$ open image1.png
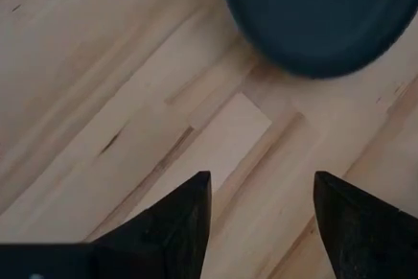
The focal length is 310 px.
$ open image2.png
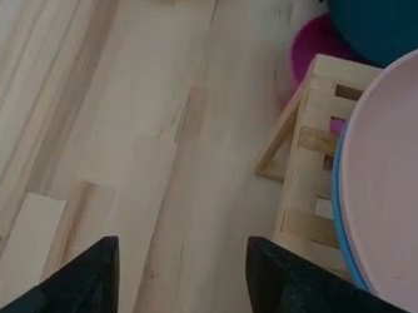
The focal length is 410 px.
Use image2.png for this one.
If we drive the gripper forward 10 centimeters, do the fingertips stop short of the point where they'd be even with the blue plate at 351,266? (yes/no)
No

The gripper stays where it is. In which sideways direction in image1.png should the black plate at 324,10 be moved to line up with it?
left

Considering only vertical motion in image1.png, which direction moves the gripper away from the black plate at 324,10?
down

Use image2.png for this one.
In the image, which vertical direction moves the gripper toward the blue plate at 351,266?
down

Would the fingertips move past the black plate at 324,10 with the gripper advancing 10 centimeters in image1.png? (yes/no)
No

